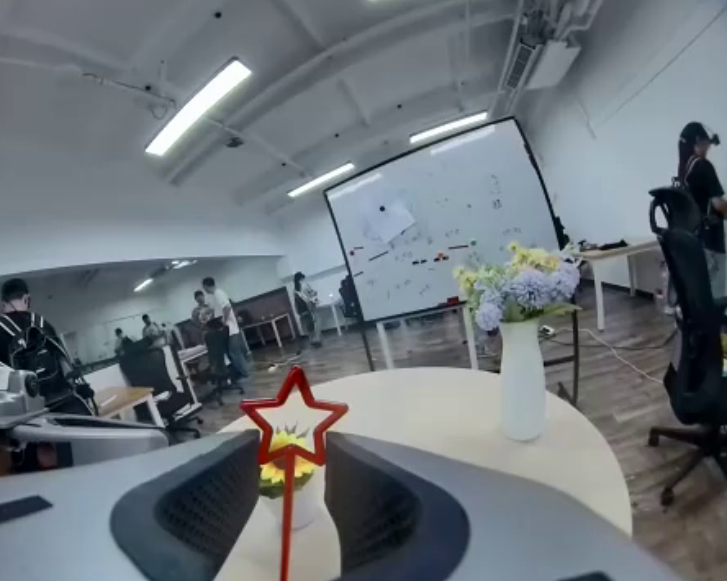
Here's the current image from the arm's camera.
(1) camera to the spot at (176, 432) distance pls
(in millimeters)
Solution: Roughly 1869 millimeters.
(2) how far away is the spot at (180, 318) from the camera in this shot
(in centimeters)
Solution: Roughly 396.5 centimeters.
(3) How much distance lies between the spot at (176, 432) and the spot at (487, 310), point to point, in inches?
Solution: Roughly 117.7 inches.
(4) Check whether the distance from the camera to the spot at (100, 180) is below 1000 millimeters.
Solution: No.
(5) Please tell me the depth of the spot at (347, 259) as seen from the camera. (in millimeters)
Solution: Roughly 1533 millimeters.
